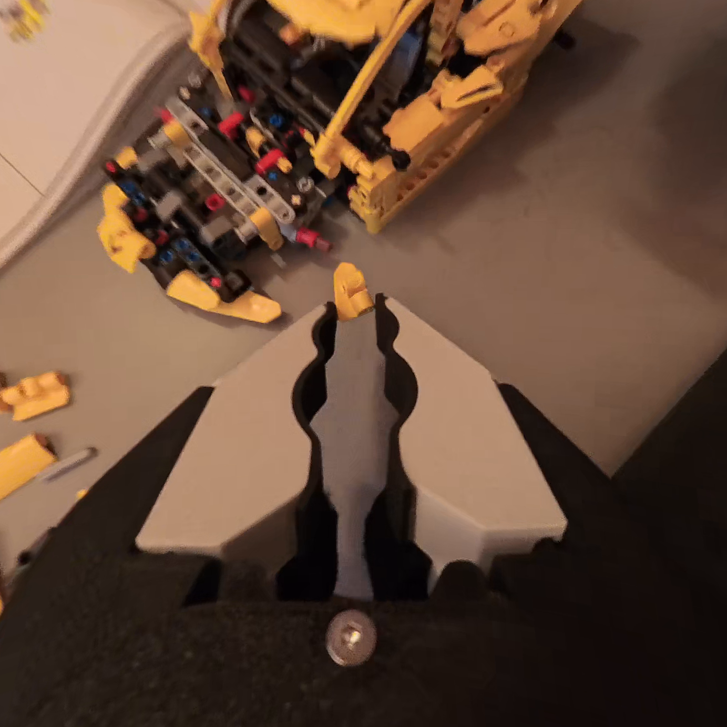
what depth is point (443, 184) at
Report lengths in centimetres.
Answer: Approx. 20.1 cm.
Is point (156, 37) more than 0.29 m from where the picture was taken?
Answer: No.
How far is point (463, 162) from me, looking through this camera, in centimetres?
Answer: Approx. 20.3 cm.
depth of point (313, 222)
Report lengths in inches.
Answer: Approx. 7.9 in.
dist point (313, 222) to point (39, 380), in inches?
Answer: Approx. 5.6 in.
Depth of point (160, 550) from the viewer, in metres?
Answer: Approx. 0.064 m.
